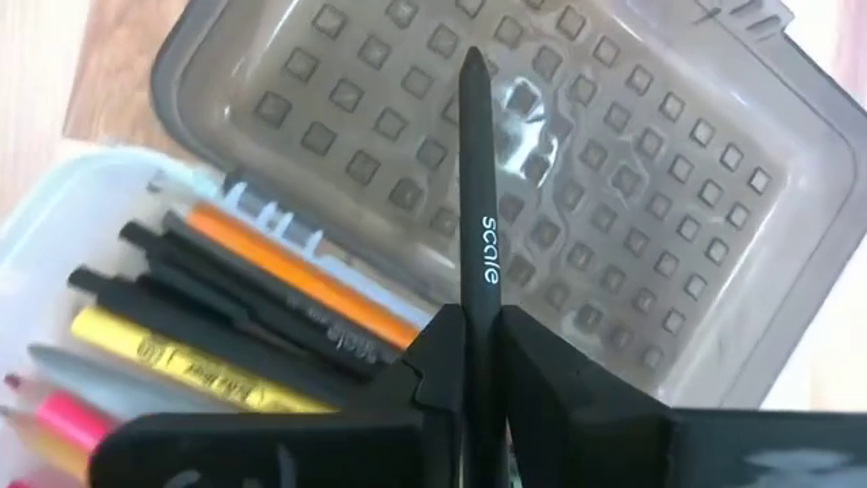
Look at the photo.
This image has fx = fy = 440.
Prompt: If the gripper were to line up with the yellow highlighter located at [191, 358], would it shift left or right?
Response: Left

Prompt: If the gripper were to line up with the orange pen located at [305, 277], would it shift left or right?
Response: Left

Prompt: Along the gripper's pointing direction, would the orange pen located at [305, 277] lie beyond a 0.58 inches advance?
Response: Yes

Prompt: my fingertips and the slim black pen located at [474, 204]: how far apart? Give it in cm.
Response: 2.9 centimeters

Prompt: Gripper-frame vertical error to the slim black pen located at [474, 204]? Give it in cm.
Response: 2.9 centimeters up

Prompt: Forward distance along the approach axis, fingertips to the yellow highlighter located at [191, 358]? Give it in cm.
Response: 1.2 centimeters

